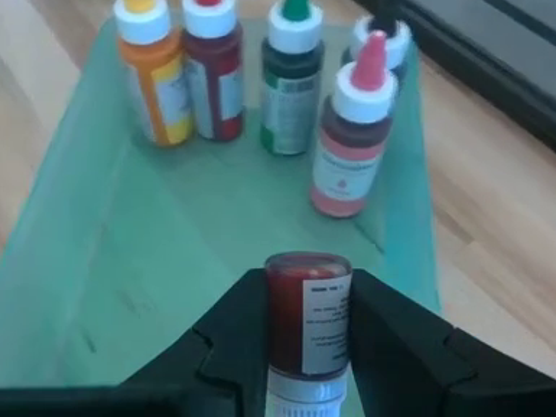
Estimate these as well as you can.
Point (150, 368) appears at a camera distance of 63 mm.
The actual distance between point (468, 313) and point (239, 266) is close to 129 mm.
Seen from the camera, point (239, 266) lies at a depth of 269 mm.
